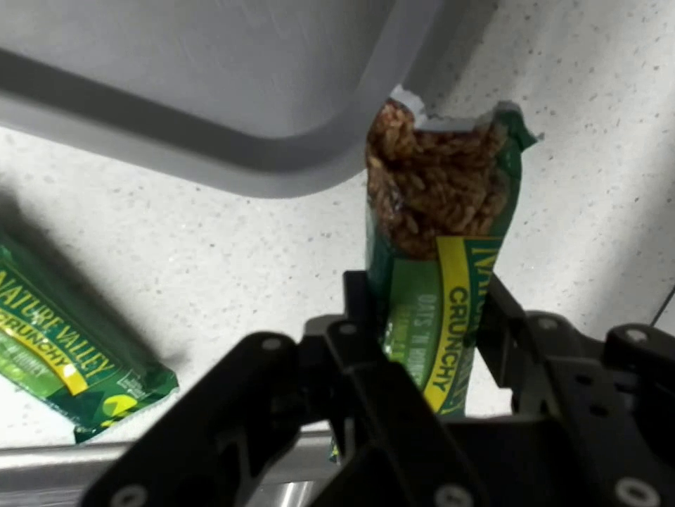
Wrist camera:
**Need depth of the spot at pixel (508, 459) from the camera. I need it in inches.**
Maybe 3.4 inches.

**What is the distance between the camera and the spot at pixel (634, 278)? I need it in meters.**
Estimated at 0.322 meters.

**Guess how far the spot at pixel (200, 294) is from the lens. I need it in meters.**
The camera is 0.237 meters from the spot at pixel (200, 294).

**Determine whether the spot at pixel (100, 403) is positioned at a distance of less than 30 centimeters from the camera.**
yep

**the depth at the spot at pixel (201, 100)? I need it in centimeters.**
About 19.1 centimeters.

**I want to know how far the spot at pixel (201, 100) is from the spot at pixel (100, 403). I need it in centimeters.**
About 13.9 centimeters.

